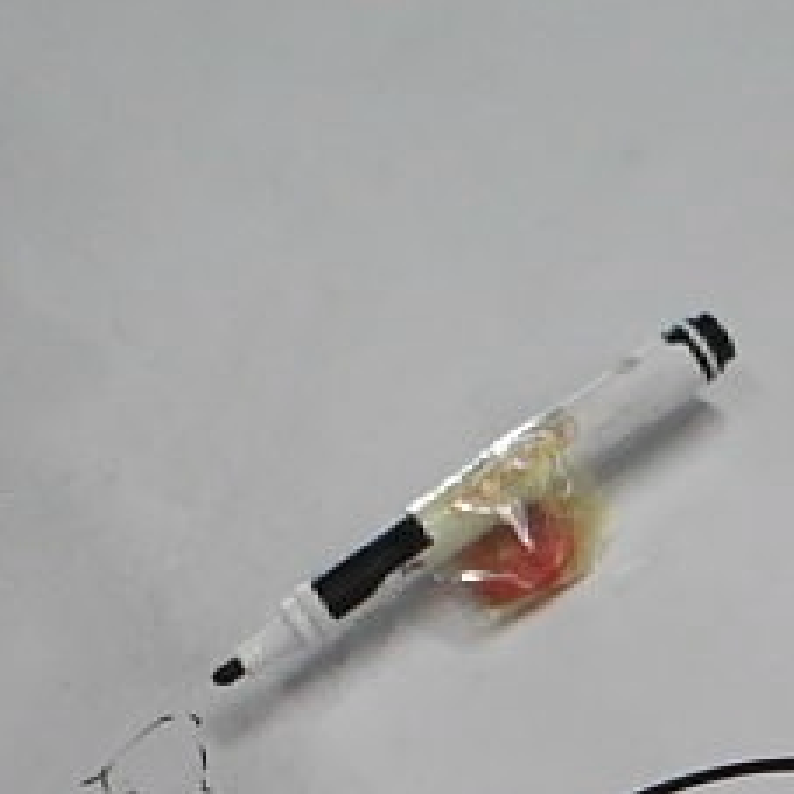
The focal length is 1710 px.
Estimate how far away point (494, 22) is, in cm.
51.1
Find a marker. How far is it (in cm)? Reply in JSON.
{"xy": [659, 379], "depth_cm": 40.4}
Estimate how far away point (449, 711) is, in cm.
38.3
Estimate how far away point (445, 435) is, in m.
0.431
